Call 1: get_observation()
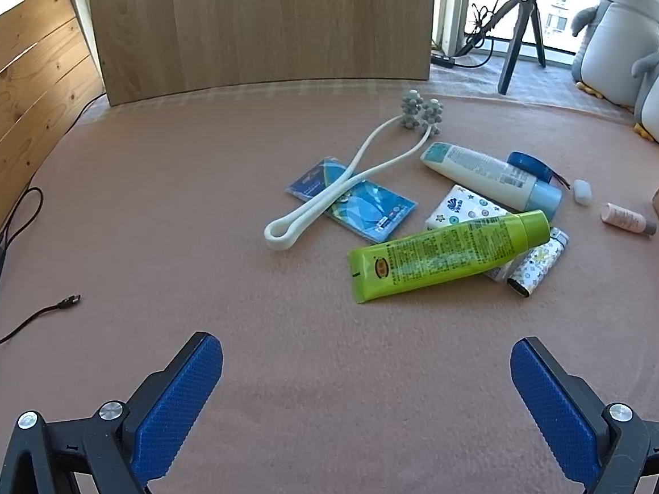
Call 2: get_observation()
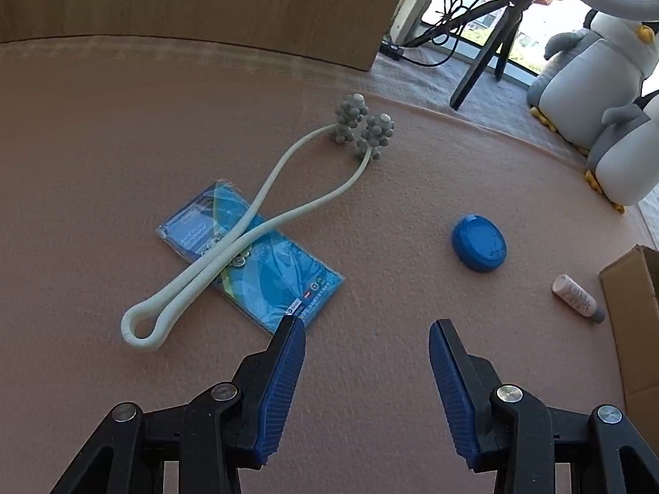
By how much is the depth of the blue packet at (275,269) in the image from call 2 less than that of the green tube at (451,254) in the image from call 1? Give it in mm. 49 millimetres
